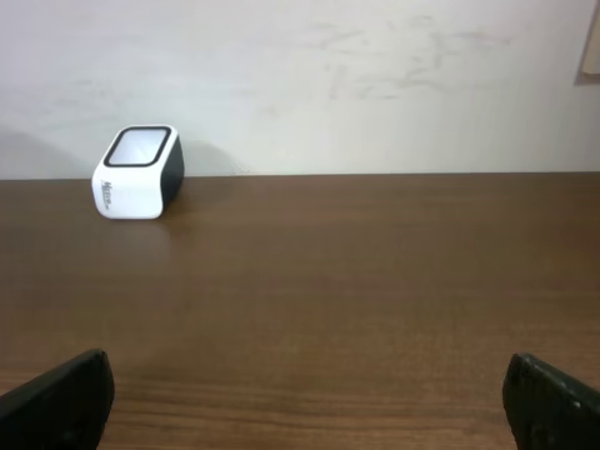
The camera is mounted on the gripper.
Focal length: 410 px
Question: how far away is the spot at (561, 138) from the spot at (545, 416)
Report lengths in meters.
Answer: Around 0.629 m

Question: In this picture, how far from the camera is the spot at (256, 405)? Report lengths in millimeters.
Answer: Around 279 mm

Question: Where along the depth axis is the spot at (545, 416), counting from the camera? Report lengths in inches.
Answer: Around 3.1 in

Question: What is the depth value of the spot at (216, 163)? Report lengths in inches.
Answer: Around 25.1 in

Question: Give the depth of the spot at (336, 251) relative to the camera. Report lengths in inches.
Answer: Around 17.4 in

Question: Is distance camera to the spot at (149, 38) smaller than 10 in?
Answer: Nope

